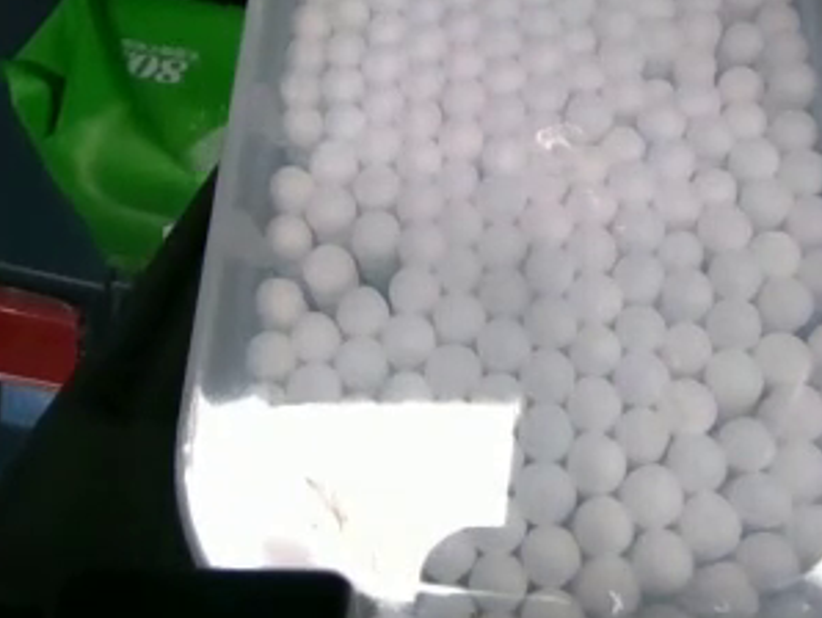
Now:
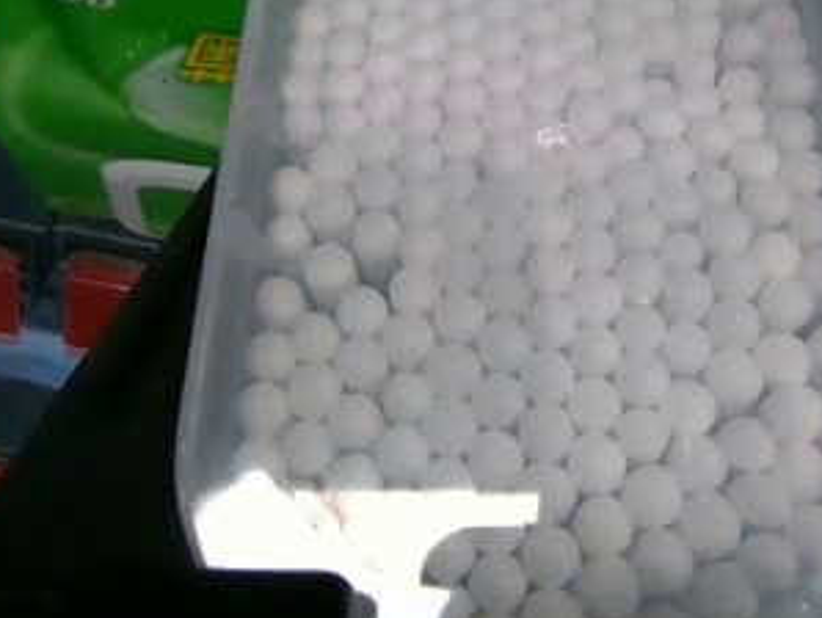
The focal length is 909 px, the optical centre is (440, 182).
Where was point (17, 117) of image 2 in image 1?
[91, 183]
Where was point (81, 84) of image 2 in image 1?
[150, 153]
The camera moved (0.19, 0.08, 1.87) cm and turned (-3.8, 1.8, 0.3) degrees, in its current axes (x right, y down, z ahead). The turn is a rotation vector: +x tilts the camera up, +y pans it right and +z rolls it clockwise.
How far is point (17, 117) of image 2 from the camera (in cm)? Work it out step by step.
In image 1: (91, 183)
Lens distortion: small
Corrected for the turn = (91, 183) rotated by (3.8, -1.8, -0.3) degrees = (57, 124)
Parallax in x = 57 - 17 = 40 px
Pixels from centre = 57 - 440 = -383 px
Depth = (focal length * move right - pixels from centre * move ahead) / parallax = (909 * 0.19 - (-383) * 1.87) / 40 = (172.71 - (-716.21)) / 40 = 888.92 / 40 = 22.2 cm
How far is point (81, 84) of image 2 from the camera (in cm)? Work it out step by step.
In image 1: (150, 153)
Lens distortion: small
Corrected for the turn = (150, 153) rotated by (3.8, -1.8, -0.3) degrees = (117, 93)
Parallax in x = 117 - 81 = 36 px
Pixels from centre = 117 - 440 = -323 px
Depth = (focal length * move right - pixels from centre * move ahead) / parallax = (909 * 0.19 - (-323) * 1.87) / 36 = (172.71 - (-604.01)) / 36 = 776.72 / 36 = 21.6 cm
